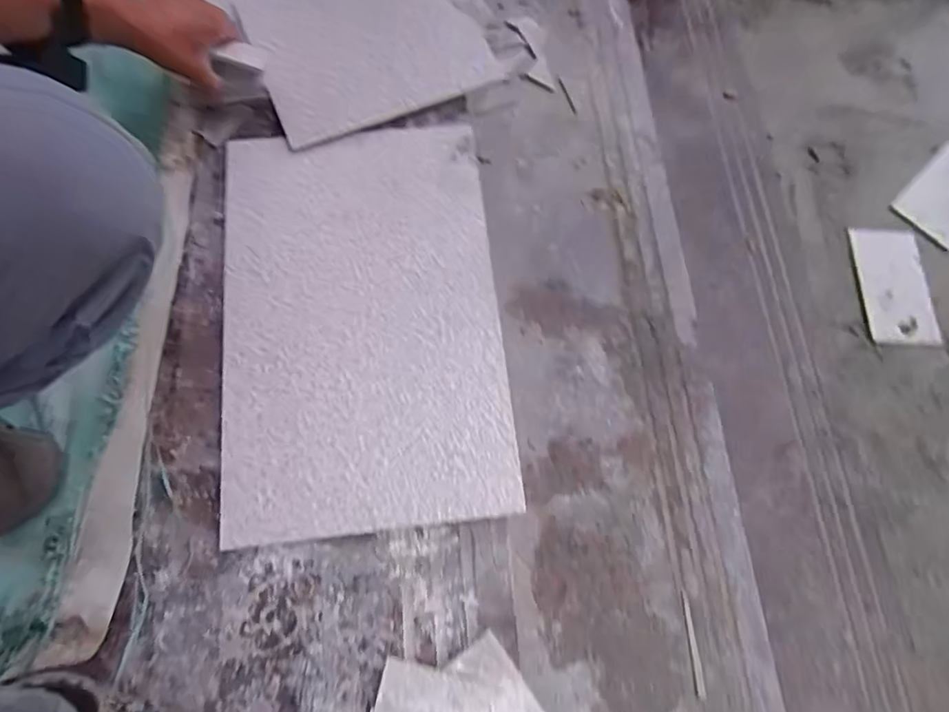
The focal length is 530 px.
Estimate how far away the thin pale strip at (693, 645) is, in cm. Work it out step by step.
Endpoints: (685, 592), (702, 700)
True span ≈ 14.7 cm
Span in pixels = sqrt((702 - 685)^2 + (700 - 592)^2) = 109 px
Distance from the camera = focal length * true span / span in pixels = 530 * 14.7 / 109 = 71.5 cm
